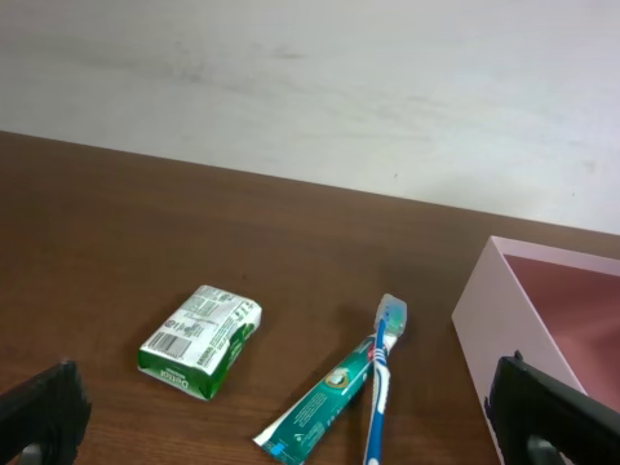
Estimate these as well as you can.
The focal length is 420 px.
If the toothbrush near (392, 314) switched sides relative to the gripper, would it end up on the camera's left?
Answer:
Yes.
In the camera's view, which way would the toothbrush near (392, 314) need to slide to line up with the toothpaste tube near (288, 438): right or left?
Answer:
Left.
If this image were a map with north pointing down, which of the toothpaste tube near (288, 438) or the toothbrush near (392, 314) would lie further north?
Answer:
The toothpaste tube.
